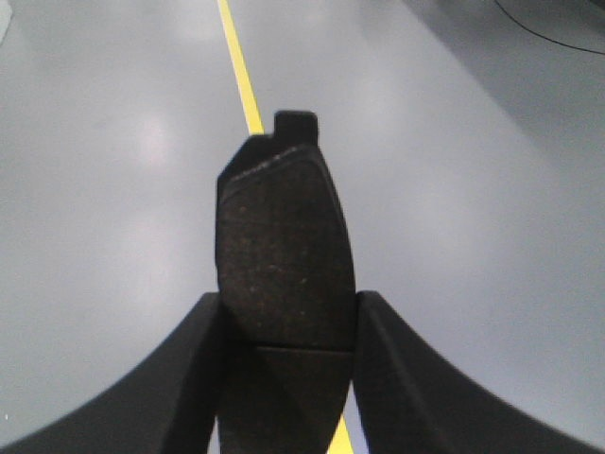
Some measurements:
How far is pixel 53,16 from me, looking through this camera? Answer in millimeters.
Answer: That's 2676 mm.
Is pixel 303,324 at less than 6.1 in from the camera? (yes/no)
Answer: yes
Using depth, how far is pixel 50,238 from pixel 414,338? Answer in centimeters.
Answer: My estimate is 158.1 cm.
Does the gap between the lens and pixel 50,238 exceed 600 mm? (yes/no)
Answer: yes
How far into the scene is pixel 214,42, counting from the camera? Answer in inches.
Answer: Around 93.5 in.
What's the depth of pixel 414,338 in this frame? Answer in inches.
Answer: Pixel 414,338 sits about 3.9 in away.
